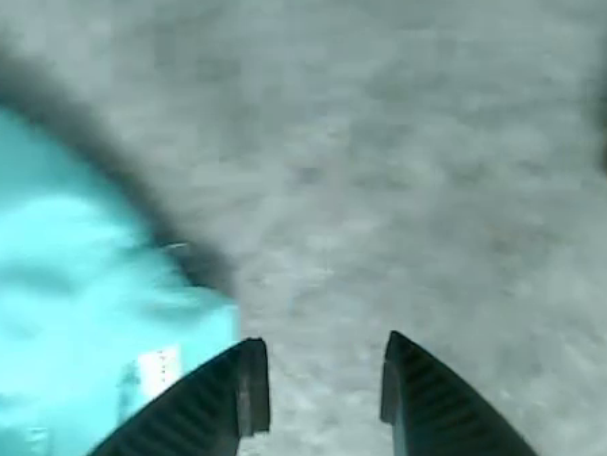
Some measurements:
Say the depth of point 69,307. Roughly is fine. I'd say 14cm.
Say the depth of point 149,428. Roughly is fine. I'd say 10cm.
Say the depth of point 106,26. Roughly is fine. I'd say 14cm.
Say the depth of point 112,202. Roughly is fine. I'd say 14cm.
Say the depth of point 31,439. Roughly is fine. I'd say 16cm.
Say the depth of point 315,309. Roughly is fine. I'd say 17cm.
